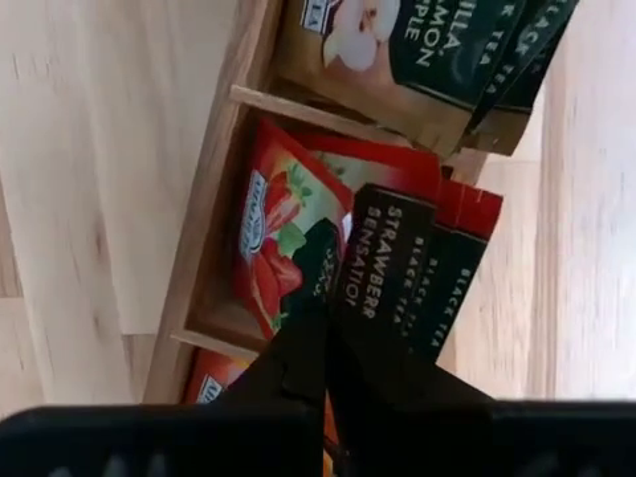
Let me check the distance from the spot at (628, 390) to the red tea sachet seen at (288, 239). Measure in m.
approx. 0.17 m
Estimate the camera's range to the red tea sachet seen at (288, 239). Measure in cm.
approx. 12 cm
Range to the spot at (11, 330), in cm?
approx. 19 cm
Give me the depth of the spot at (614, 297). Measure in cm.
approx. 18 cm
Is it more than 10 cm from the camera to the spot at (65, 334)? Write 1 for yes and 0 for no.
1
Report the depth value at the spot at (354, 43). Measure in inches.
approx. 5 in
